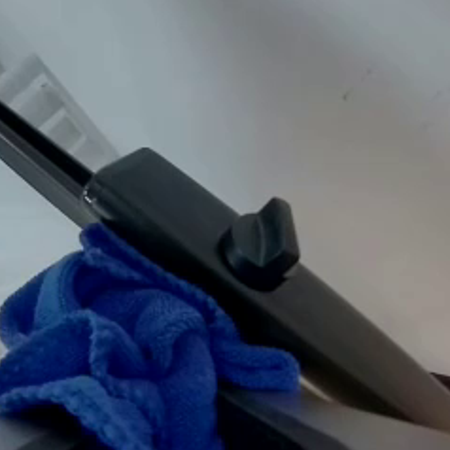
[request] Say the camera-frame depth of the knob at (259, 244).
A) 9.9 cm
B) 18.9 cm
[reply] A) 9.9 cm
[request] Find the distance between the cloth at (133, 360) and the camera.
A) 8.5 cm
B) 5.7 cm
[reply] A) 8.5 cm
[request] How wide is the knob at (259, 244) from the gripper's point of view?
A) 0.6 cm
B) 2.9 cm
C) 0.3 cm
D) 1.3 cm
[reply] B) 2.9 cm
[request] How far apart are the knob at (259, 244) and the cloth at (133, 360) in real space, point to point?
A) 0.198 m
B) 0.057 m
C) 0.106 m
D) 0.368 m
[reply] B) 0.057 m
